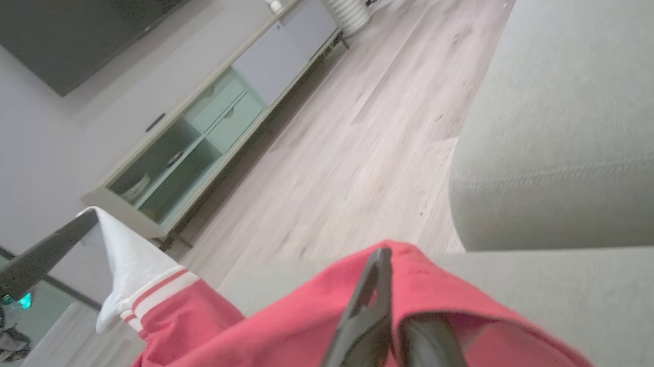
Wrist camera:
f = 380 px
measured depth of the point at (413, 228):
1.0 m
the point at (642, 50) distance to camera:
0.4 m
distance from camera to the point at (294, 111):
2.8 m
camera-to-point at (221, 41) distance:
2.8 m
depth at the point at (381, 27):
3.0 m
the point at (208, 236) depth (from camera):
2.1 m
